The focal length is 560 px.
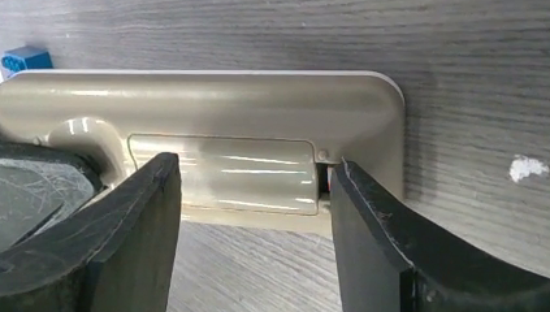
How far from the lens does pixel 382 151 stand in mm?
148

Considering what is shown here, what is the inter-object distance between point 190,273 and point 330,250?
15.4cm

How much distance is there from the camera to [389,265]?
3.28 inches

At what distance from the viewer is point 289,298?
257 mm

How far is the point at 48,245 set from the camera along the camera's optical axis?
89 mm

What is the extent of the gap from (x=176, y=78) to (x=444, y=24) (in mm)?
75

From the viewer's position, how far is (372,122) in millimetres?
145

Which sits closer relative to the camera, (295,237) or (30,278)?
(30,278)

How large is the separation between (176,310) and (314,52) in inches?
10.75

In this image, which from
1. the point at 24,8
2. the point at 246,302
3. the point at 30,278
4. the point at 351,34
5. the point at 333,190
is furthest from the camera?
the point at 24,8

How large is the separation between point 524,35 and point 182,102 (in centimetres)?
8.9

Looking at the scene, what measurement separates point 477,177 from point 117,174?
4.07 inches

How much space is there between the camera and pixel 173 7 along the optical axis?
0.787 ft

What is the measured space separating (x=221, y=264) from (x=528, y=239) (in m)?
0.19

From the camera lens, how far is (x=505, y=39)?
0.411 feet

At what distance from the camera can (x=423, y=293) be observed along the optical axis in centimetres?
6.8

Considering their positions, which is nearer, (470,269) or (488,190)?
(470,269)

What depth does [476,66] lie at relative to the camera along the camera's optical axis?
0.13 m

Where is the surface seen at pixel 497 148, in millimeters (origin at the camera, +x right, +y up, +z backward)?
(55, 2, -139)

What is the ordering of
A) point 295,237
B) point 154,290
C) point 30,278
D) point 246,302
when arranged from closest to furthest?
point 30,278 < point 154,290 < point 295,237 < point 246,302

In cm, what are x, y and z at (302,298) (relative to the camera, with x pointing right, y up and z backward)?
(1.2, -6.0, -24.6)

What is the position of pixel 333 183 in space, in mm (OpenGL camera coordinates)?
(15, -7, -142)

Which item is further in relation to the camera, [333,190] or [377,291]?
[333,190]
